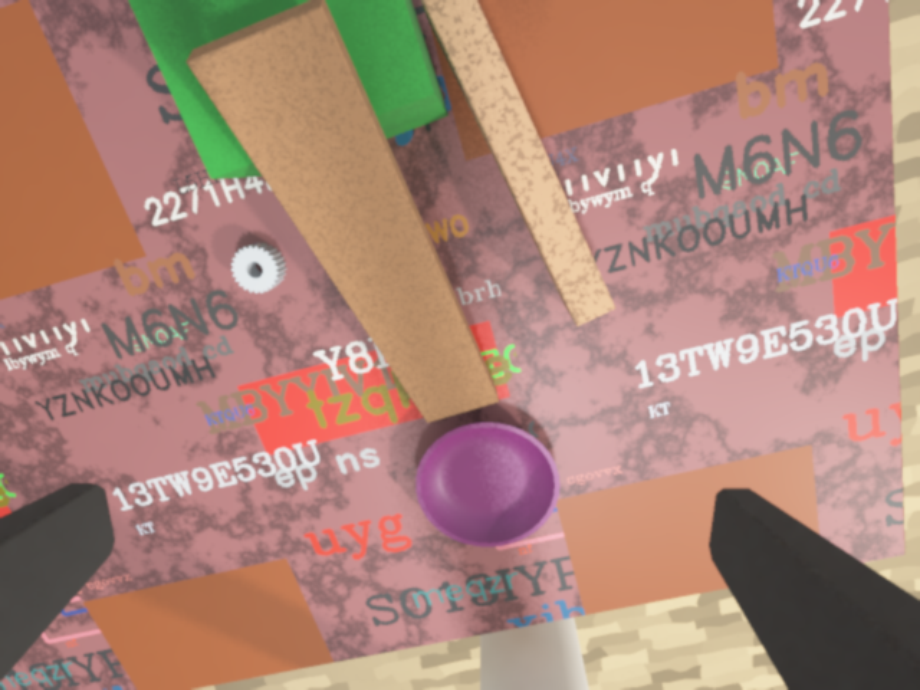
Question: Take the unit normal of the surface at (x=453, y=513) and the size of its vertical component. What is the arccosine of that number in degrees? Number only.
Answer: 37

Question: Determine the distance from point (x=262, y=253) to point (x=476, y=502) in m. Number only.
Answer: 0.196

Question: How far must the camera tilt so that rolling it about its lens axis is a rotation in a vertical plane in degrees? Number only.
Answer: 71

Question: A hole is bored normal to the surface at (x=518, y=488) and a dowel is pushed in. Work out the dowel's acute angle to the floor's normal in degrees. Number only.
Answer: 1

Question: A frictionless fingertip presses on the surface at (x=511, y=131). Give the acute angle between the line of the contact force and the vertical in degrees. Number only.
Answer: 0

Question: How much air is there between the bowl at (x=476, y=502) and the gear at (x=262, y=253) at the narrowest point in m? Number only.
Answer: 0.126

